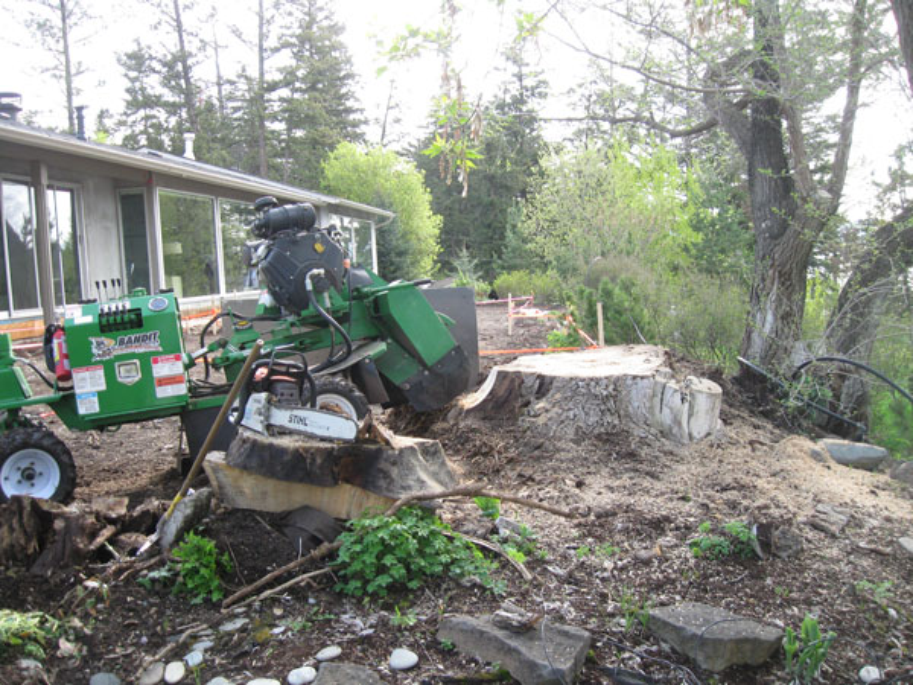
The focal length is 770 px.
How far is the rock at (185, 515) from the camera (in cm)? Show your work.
Edge pixels: (157, 543), (212, 490)
Actual size ≈ 35.1 cm
Size in pixels = √((212 - 157)² + (543 - 490)²) = 76 px
Distance from the camera = focal length · actual size / size in pixels = 770 · 35.1 / 76 = 355.6 cm
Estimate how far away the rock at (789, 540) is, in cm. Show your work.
Edge pixels: (786, 525), (786, 559)
Actual size ≈ 15.7 cm
Size in pixels = 559 - 525 = 34 px
Distance from the camera = focal length · actual size / size in pixels = 770 · 15.7 / 34 = 355.6 cm
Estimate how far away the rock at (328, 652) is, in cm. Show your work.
Edge pixels: (314, 657), (341, 649)
Actual size ≈ 10.2 cm
Size in pixels = √((341 - 314)² + (657 - 649)²) = 28 px
Distance from the camera = focal length · actual size / size in pixels = 770 · 10.2 / 28 = 280.5 cm
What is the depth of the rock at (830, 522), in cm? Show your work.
Edge pixels: (811, 512), (844, 528)
Actual size ≈ 20.1 cm
Size in pixels = √((844 - 811)² + (528 - 512)²) = 37 px
Distance from the camera = focal length · actual size / size in pixels = 770 · 20.1 / 37 = 418.3 cm
